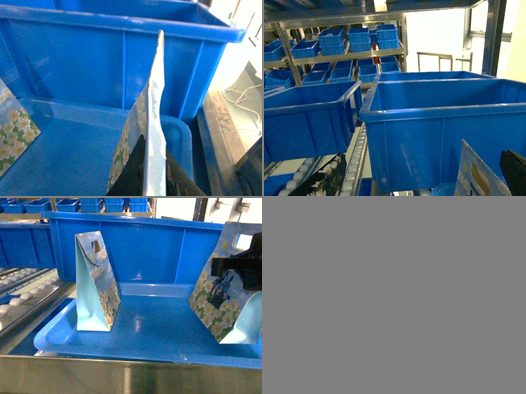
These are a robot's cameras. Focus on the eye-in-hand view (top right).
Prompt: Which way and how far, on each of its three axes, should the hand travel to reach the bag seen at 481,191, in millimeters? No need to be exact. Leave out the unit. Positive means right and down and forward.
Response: +75, +116, +67

